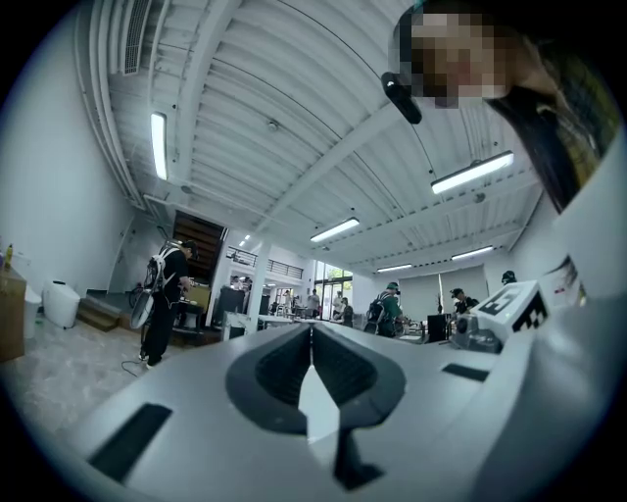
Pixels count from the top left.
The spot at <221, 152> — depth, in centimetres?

158.3

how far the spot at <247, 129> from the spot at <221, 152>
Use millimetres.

544

